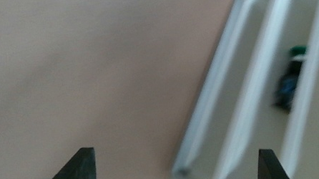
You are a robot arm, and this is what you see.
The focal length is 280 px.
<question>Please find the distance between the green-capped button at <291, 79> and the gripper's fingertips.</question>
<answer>about 0.202 m</answer>
